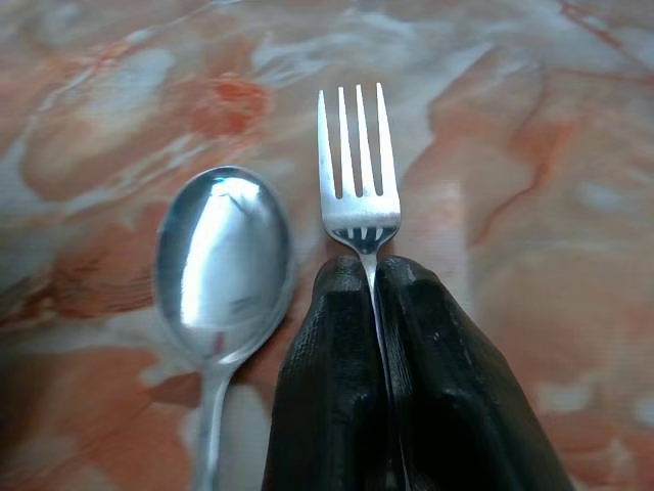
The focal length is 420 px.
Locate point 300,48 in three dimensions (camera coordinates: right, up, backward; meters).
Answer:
(-0.012, 0.093, -0.194)

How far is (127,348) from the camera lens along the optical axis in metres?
0.115

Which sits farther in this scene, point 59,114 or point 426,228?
point 59,114

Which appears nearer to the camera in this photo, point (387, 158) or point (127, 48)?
point (387, 158)

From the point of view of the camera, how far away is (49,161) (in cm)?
16.4

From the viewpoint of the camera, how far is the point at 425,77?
0.172m

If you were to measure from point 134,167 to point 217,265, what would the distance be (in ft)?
0.244

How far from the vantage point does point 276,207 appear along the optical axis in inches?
4.75

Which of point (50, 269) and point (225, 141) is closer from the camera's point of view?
point (50, 269)

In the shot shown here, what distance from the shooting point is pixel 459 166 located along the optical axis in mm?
141

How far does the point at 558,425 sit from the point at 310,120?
0.127m

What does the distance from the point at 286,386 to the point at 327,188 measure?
81 millimetres

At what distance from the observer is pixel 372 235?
0.125 meters

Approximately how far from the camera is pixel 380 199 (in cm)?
12.9

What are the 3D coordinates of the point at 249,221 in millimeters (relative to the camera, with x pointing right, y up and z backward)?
(-21, 6, -113)

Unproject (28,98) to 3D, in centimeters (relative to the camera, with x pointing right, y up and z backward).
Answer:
(-13.7, 6.7, -19.0)

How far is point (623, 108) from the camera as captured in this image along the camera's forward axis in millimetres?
152

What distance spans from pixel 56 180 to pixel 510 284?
0.535ft

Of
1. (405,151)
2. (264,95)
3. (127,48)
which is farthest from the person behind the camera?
(127,48)

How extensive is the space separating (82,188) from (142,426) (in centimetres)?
9.4

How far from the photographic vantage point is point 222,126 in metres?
0.166

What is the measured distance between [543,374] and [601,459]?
0.019 m

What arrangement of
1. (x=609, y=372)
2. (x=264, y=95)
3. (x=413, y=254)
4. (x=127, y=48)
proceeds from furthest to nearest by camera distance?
(x=127, y=48) > (x=264, y=95) > (x=413, y=254) > (x=609, y=372)
